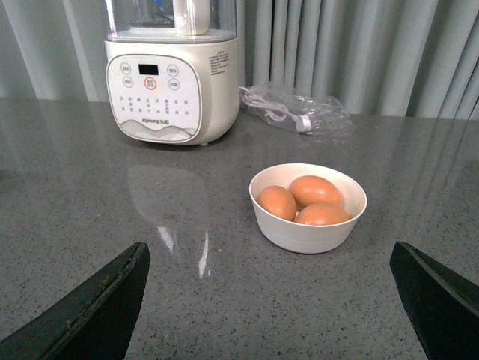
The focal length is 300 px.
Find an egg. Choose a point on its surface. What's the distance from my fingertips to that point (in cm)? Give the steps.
Where the fingertips would meet: at (263, 250), depth ≈ 10.0 cm
Egg: at (275, 199), depth ≈ 30.1 cm
Forward = object depth - fingertip depth = 30.1 - 10.0 = 20.1 cm
Right of the fingertips ≈ 2.7 cm
Down from the fingertips ≈ -0.7 cm
Straight-line distance = √(forward² + right² + down²) = √(20.1² + 2.7² + (-0.7)²) = 20.3 cm
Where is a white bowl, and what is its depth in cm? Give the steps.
Location: (298, 238)
Opposite edges: (254, 208), (364, 208)
Size in the image = 364 - 254 = 110 px
Physical size ≈ 10.6 cm
Distance = focal length · physical size / size in the image = 300 · 10.6 / 110 = 28.9 cm
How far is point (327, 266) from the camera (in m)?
0.278
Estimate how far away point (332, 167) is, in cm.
45.4
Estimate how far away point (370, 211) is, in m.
0.355
